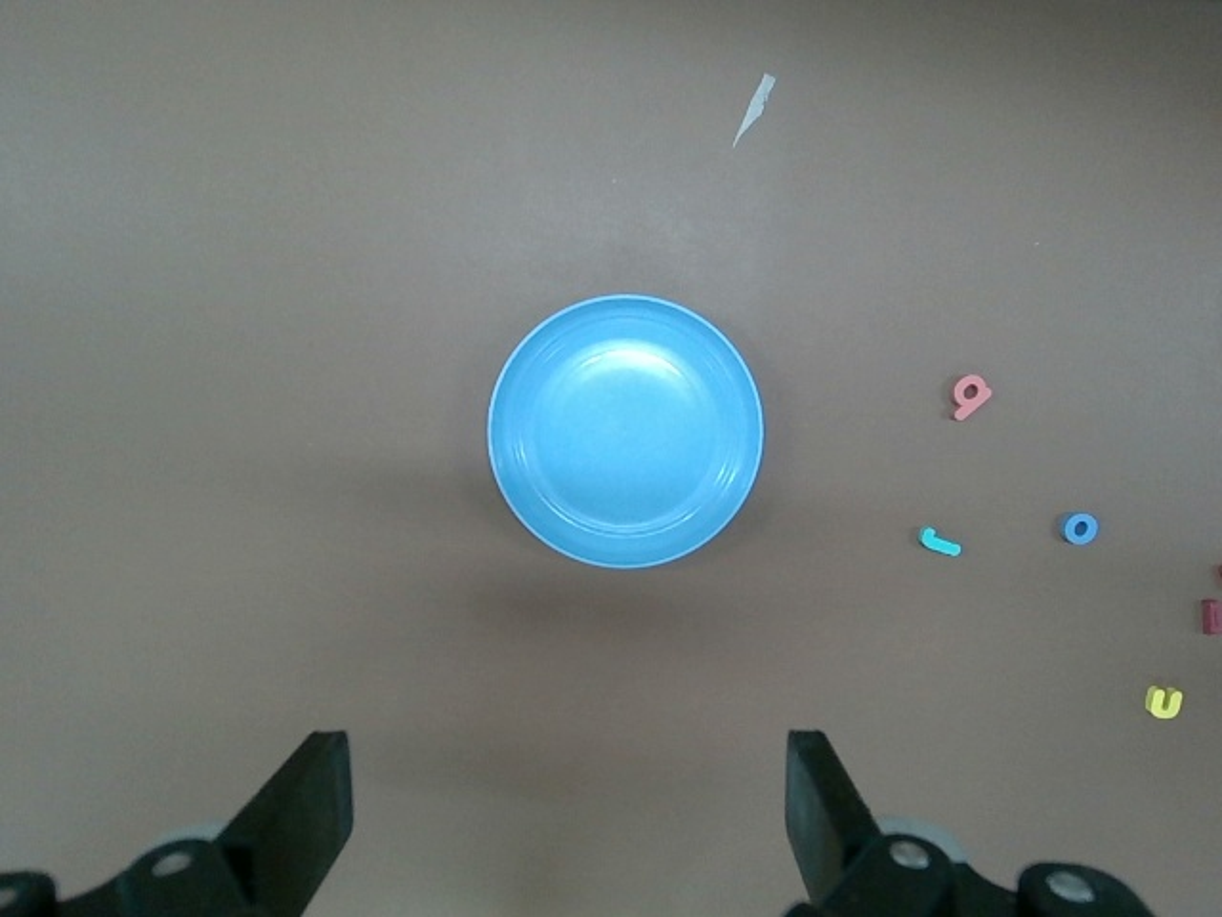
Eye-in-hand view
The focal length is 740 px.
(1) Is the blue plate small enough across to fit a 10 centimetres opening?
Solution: Nope.
